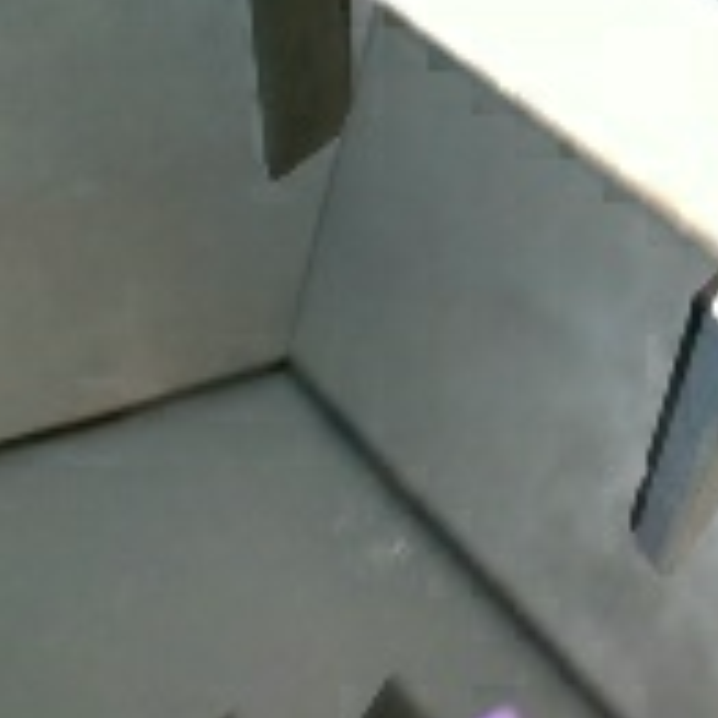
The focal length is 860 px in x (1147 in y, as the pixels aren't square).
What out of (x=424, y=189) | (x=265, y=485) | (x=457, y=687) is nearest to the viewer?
(x=457, y=687)

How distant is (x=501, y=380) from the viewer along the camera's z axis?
0.51m

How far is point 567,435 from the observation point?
489mm

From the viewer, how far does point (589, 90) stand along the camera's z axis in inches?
24.72

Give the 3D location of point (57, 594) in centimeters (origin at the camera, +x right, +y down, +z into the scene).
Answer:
(-13.6, 8.0, 39.0)

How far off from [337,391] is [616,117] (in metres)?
0.26

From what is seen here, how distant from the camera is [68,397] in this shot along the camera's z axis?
1.515ft

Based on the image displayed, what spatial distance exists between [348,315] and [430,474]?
104mm

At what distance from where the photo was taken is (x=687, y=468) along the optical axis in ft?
0.36

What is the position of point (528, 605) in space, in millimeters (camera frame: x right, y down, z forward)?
(93, 101, 459)

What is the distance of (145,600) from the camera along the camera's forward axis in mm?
402

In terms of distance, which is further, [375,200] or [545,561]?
[375,200]

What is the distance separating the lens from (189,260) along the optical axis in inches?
20.57

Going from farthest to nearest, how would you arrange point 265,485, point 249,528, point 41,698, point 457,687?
point 265,485 > point 249,528 > point 457,687 > point 41,698

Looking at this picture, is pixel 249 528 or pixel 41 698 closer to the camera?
pixel 41 698

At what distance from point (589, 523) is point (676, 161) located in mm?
230

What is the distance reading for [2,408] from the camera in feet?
1.44

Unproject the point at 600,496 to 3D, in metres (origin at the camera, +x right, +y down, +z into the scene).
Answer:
(0.135, 0.058, 0.470)

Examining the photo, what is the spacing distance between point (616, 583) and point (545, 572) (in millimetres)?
39

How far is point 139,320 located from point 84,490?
0.09 meters

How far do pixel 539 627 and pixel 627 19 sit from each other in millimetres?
338

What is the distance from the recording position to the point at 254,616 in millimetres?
415

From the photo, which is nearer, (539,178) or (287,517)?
(287,517)
